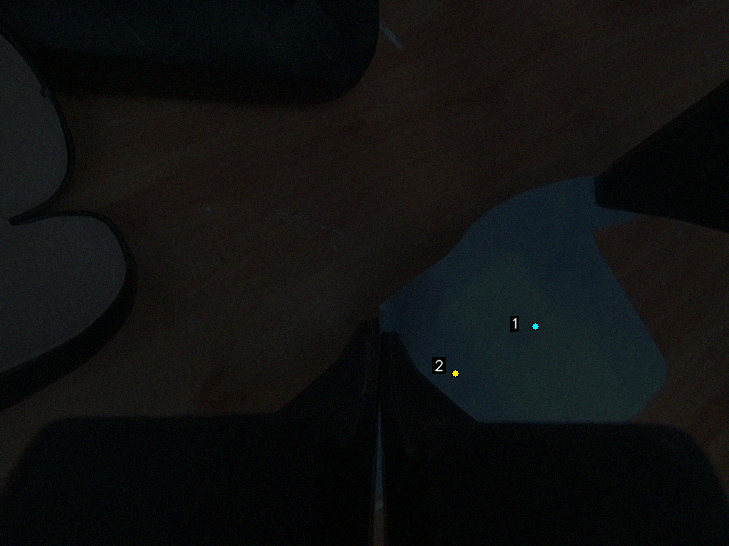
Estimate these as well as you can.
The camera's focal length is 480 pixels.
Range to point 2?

18.4cm

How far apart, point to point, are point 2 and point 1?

4.2cm

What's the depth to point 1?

19.7cm

